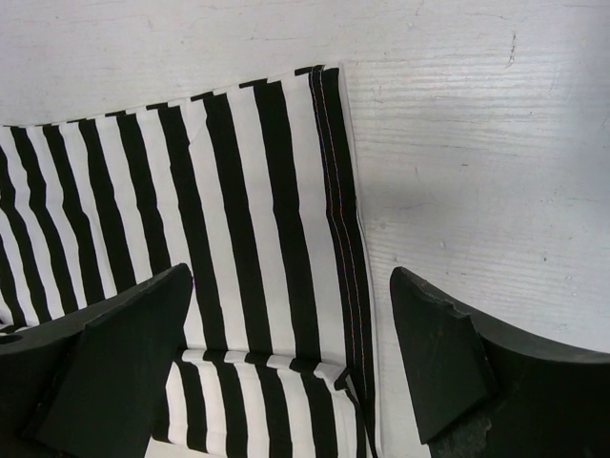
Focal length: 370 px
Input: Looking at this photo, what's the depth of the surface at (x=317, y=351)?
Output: Roughly 27.0 centimeters.
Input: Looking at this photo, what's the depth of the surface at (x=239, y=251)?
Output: Roughly 26.9 centimeters.
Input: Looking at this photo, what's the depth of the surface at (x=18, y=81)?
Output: Roughly 29.3 centimeters.
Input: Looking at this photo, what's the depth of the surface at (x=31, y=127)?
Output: Roughly 30.1 centimeters.
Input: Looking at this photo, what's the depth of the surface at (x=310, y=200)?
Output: Roughly 24.2 centimeters.
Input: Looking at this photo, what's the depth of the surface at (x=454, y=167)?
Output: Roughly 21.0 centimeters.
